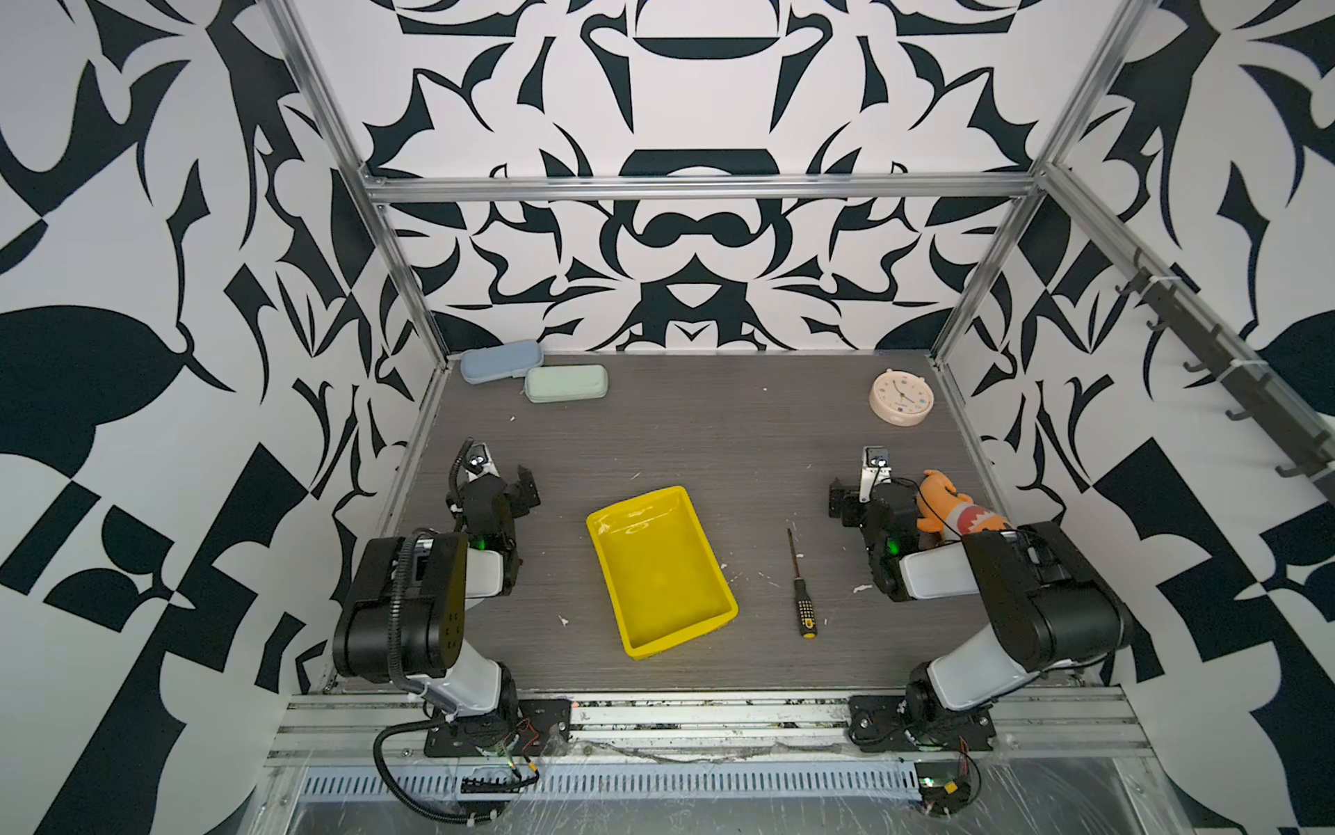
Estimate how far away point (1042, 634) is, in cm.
45.5
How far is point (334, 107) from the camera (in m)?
0.848
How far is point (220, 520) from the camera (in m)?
0.657
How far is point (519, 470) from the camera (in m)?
0.891
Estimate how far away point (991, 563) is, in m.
0.503
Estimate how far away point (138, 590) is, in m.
0.555
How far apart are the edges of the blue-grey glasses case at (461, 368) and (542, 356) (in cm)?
17.8
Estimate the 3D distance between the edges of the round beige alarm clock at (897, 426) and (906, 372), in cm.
13.2
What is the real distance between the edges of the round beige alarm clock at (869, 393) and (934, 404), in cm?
13.6
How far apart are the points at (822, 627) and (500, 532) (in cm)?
52.5
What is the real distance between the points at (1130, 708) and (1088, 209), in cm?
74.9
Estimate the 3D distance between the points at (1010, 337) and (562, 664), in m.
1.025
